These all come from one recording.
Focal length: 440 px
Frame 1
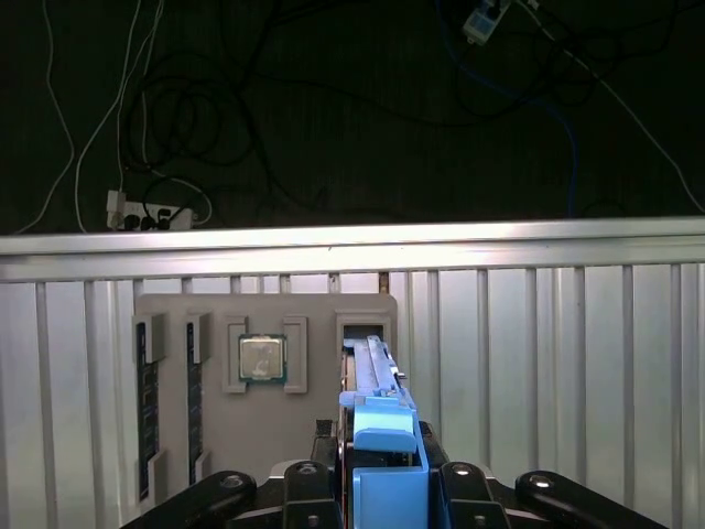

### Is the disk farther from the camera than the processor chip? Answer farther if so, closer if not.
Closer.

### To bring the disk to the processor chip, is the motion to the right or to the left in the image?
Left.

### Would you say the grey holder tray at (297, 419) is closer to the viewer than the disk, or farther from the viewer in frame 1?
Farther.

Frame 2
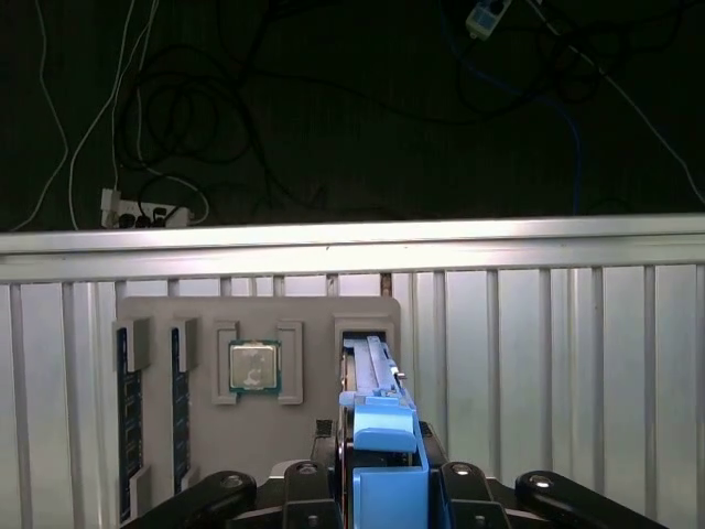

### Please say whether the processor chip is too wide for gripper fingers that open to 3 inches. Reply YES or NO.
NO.

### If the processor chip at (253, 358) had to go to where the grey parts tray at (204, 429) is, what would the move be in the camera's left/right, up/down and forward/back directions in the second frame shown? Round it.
Left by 2 inches / down by 2 inches / forward by 1 inch.

